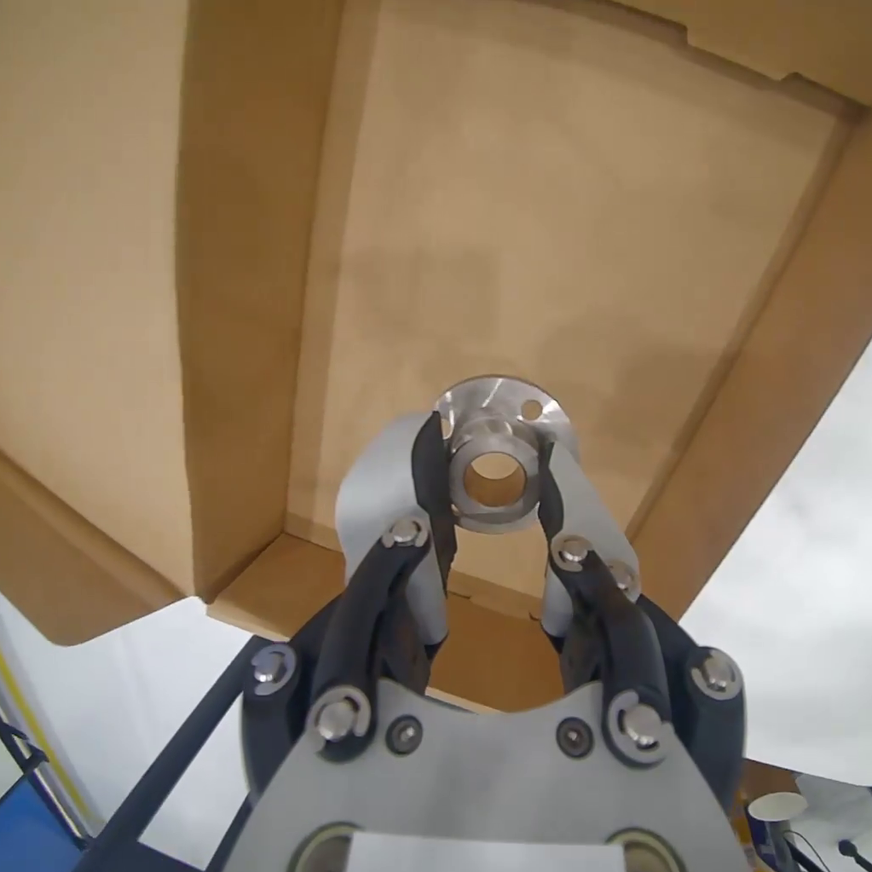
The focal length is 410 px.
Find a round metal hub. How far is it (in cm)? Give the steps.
Location: (489, 413)
Opposite edges: (497, 376), (524, 527)
Span in the image = √((524 - 497)² + (527 - 376)²) = 153 px
Physical span ≈ 5.0 cm
Depth = focal length · physical span / span in the image = 410 · 5.0 / 153 = 13.4 cm
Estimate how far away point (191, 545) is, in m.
0.167
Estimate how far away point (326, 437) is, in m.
0.214
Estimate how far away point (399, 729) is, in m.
0.063
